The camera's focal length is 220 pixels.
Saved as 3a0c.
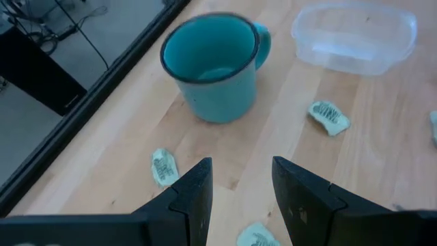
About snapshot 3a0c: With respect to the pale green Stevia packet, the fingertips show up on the left side of the frame.
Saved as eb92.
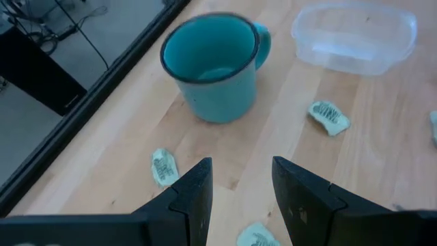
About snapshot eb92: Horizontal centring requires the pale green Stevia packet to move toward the left.
